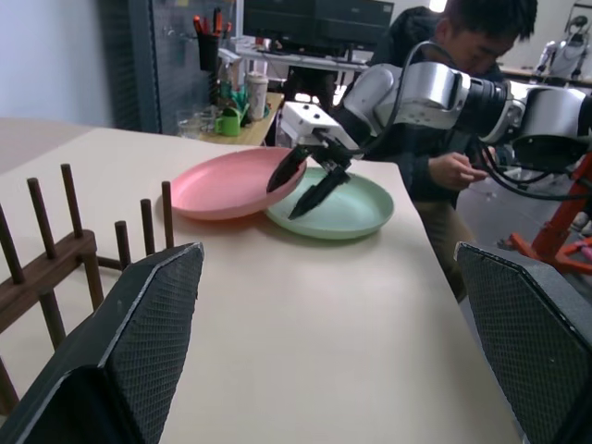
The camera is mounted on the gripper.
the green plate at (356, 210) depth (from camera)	52 centimeters
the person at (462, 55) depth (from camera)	83 centimeters
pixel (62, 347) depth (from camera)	6 centimeters
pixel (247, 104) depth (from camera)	122 centimeters
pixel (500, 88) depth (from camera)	40 centimeters
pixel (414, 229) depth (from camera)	49 centimeters
